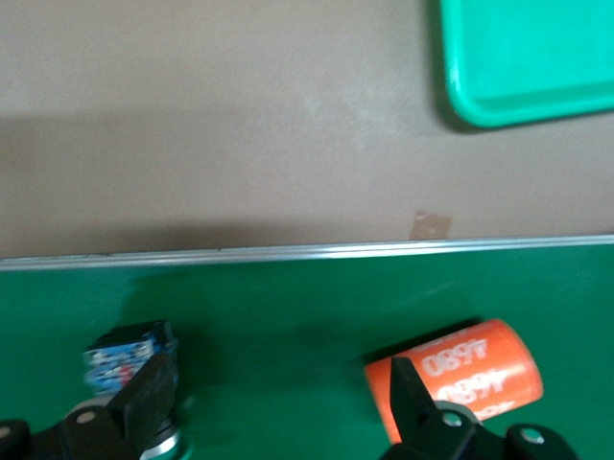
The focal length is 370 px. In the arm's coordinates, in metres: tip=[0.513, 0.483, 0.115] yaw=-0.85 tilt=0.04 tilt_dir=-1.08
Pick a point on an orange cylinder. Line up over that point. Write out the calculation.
Orange cylinder: at (460, 376)
Spot straight below the gripper: (286, 322)
Gap right in the picture: about 0.092 m
Gap up in the picture: about -0.021 m
Picture right, in the arm's axes = (cos(yaw), sin(yaw)) = (cos(-0.85), sin(-0.85)) = (0.660, -0.751)
Picture up, in the arm's axes = (-sin(yaw), cos(yaw)) = (0.751, 0.660)
Move = gap right * picture right + gap up * picture up = 0.092 * (0.660, -0.751) + (-0.021) * (0.751, 0.660) = (0.045, -0.083) m
Goal = tip + move = (0.513, 0.483) + (0.045, -0.083) = (0.558, 0.400) m
Length of the move = sqrt(0.045^2 + (-0.083)^2) = 0.094 m
Lined up already (within 0.02 m)? 0.094 >= 0.02, so no
